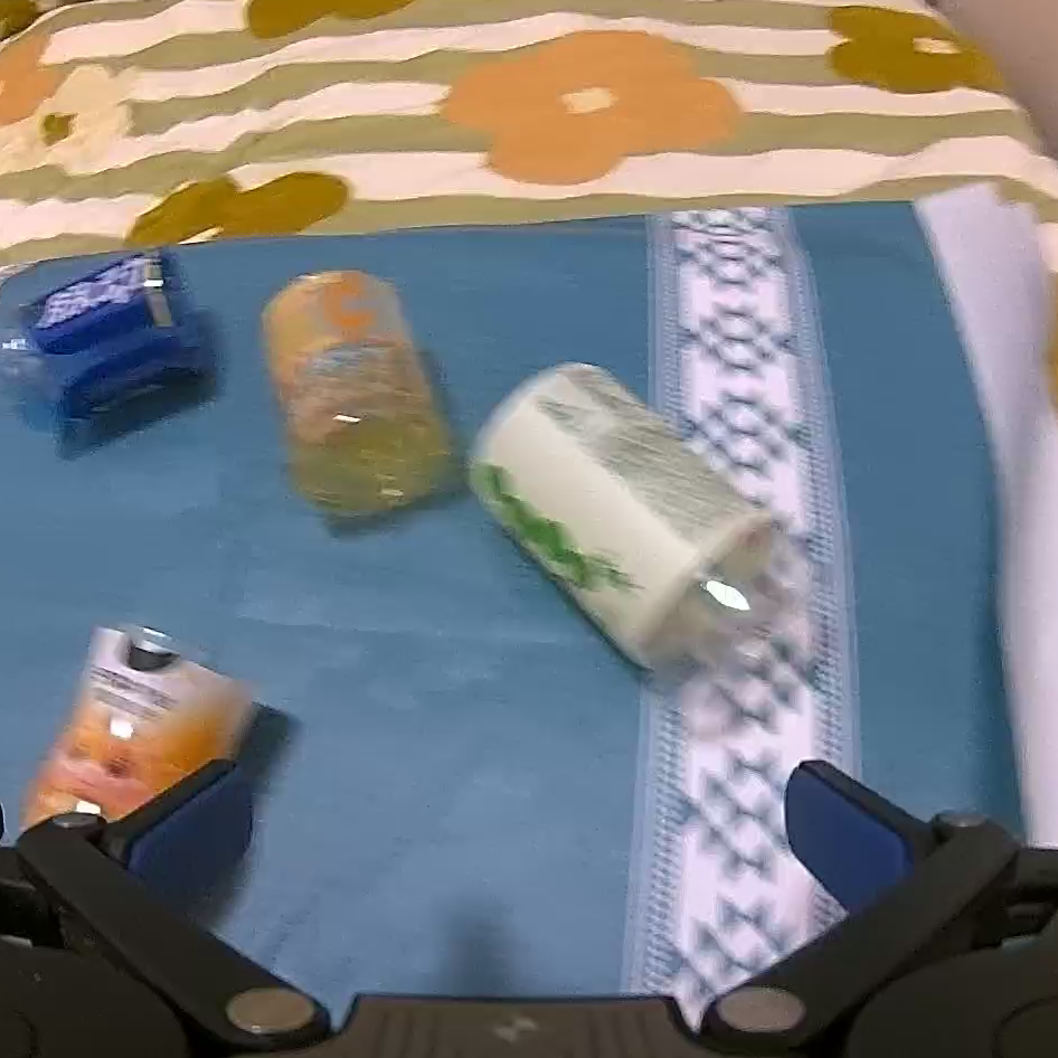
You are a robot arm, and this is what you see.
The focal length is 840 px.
<question>Drag the orange cup near <134, 729> horizontally toward the nearest side edge of the frame. Which of its sides is at the back, left or right?</question>
<answer>right</answer>
<question>If the image were mirrored left-to-right, which side would the orange cup near <134, 729> be on relative to the cream cup near <615, 511>, right or left?</question>
<answer>right</answer>
